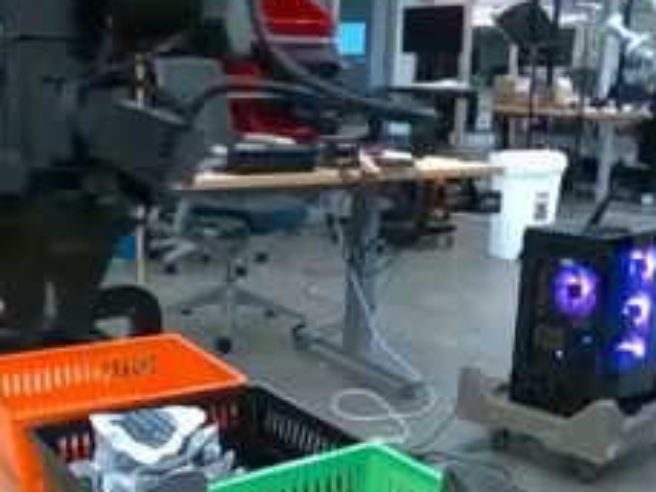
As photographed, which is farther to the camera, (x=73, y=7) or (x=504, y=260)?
(x=504, y=260)

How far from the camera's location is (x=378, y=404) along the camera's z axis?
2693mm

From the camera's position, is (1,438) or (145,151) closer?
(145,151)

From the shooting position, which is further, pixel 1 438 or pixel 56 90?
pixel 1 438

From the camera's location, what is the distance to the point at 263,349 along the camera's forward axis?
3.13 meters

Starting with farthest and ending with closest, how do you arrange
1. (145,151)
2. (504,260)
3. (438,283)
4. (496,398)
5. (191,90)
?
(504,260) → (438,283) → (496,398) → (191,90) → (145,151)

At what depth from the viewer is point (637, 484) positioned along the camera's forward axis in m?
2.32

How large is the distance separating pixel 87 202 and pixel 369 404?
7.455ft

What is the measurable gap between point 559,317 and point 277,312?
1.15 m

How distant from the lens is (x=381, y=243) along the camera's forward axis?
10.406 ft

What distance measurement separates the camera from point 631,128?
16.544ft

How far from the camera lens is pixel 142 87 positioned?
0.48m

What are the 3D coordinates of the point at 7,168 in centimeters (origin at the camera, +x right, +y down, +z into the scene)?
(-14.3, -3.5, 40.8)

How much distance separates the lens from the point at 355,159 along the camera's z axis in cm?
278.8

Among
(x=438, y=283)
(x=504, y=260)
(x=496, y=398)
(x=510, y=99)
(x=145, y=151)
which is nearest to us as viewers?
(x=145, y=151)

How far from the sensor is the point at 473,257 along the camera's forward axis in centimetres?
455.5

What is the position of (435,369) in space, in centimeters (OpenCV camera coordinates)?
(33.7, 39.9, 300.9)

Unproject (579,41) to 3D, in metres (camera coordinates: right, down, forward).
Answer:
(1.265, -1.027, 5.045)

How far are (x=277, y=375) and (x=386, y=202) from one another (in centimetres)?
71.1

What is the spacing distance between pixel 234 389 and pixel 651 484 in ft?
6.64

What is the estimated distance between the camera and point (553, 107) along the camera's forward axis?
4916 mm

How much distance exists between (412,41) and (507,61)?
57.0 cm

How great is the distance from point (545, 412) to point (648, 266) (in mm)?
447
